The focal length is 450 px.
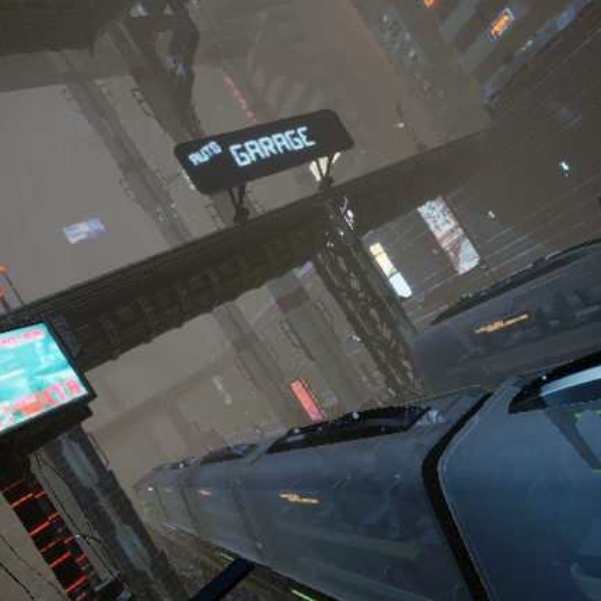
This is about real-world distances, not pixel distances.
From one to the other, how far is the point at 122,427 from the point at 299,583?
6092 cm

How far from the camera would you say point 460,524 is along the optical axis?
4.96 m

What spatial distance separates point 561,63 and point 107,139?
3529 centimetres

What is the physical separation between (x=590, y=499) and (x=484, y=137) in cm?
2613

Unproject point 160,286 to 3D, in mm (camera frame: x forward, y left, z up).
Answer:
(17066, 4928, 482)

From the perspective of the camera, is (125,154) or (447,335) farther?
(125,154)

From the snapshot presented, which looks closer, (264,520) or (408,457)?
(408,457)

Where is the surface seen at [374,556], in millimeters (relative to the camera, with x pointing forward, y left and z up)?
(10842, -1892, -6382)

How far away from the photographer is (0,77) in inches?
1737

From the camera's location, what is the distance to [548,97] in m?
23.4

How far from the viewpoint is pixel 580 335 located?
9.71 meters

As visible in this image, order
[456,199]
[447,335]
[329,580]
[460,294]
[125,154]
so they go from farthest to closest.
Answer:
[125,154], [460,294], [456,199], [447,335], [329,580]

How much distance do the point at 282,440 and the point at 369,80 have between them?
5612 centimetres

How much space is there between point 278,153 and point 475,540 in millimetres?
15955

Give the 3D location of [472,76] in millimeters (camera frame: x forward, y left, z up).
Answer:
(38545, -15433, 19852)

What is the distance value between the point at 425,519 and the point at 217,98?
3410 inches

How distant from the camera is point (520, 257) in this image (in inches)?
1122

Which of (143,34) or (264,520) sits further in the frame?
(143,34)

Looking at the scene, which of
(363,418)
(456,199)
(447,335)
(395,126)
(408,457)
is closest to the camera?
(363,418)

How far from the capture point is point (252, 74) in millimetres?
61841

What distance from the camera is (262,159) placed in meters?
17.7

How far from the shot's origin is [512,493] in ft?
17.4

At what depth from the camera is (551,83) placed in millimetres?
22917
